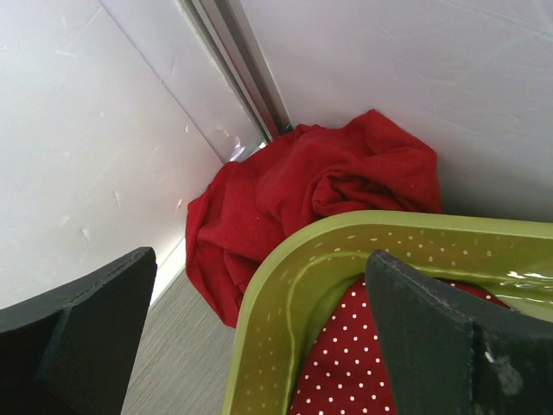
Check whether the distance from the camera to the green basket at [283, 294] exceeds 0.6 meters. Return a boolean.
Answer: False
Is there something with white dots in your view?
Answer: Yes, there is a red item with white dots inside the green container.
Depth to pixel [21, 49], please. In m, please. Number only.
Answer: 0.206
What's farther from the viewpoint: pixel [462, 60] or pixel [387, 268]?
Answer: pixel [462, 60]
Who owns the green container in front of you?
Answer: Can't tell from the photo.
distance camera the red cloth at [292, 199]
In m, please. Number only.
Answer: 0.291
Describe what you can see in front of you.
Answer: A shiny green container with a rounded corner sits on a greyish surface, with a red fabric item with white dots inside it. Behind the container, a crumpled plain red cloth lies in the corner where two pale panels meet. Your two dark gripper fingers are visible at the lower edges of the view.
